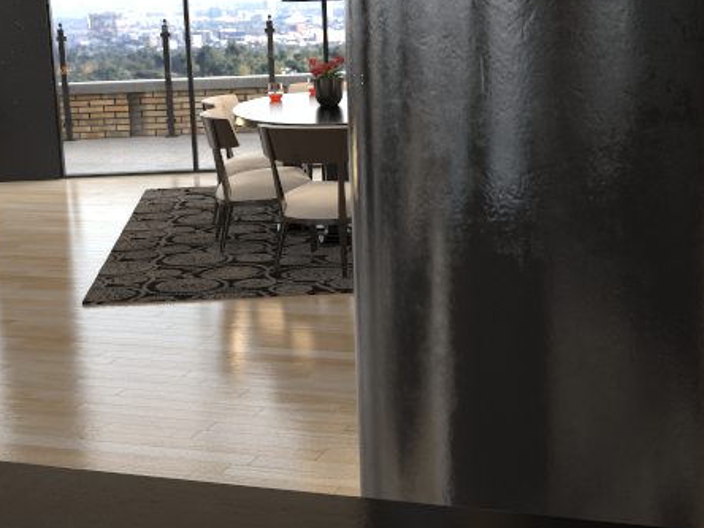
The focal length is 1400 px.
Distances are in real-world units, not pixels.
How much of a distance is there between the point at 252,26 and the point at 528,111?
30.5ft

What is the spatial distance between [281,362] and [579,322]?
3586 millimetres

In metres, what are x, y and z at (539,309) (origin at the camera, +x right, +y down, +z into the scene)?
(0.31, 0.08, 2.32)

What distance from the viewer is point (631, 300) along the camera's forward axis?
92.3 inches

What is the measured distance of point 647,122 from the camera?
7.52ft

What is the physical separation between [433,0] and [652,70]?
0.37 metres

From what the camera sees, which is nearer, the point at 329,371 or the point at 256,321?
the point at 329,371

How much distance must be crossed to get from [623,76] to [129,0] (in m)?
9.42

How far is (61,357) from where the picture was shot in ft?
19.8

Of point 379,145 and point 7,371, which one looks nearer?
point 379,145

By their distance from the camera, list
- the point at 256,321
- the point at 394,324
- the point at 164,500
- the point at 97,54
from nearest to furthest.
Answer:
the point at 164,500, the point at 394,324, the point at 256,321, the point at 97,54

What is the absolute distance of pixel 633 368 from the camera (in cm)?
237

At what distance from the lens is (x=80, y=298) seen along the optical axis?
713 cm

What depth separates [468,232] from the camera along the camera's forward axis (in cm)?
230

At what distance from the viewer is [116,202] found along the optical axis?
1016cm

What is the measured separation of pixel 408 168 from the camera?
2319mm

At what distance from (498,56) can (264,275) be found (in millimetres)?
5290

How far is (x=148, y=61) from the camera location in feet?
37.2

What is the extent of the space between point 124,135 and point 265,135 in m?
4.35

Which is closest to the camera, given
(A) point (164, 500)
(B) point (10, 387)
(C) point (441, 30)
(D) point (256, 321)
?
(A) point (164, 500)

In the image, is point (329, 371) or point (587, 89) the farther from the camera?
point (329, 371)

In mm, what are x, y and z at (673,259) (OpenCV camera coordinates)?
(536, -7, 2360)

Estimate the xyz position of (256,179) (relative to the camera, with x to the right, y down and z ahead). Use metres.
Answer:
(-0.55, -0.48, 8.02)
